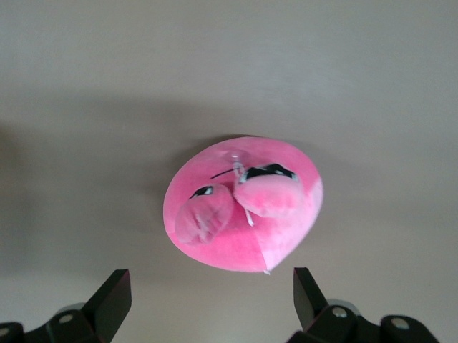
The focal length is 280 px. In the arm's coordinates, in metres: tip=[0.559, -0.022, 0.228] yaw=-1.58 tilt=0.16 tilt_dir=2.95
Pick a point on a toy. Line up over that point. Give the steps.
Toy: pixel (243, 203)
Going straight down, the gripper lands at: (225, 172)
Offset right in the picture ≈ 0.020 m
Offset up in the picture ≈ 0.020 m (as if seen from straight overhead; perspective puts the point's pixel below the landing spot)
Picture right, in the arm's axes = (cos(yaw), sin(yaw)) = (cos(-1.58), sin(-1.58)) = (-0.009, -1.000)
Picture up, in the arm's axes = (-sin(yaw), cos(yaw)) = (1.000, -0.009)
Move = offset right * picture right + offset up * picture up = 0.020 * (-0.009, -1.000) + 0.020 * (1.000, -0.009) = (0.020, -0.020) m
Goal = tip + move = (0.559, -0.022) + (0.020, -0.020) = (0.579, -0.042) m
Length of the move = sqrt(0.020^2 + (-0.020)^2) = 0.028 m
Lined up before the move (within 0.02 m)? 0.028 >= 0.02, so no
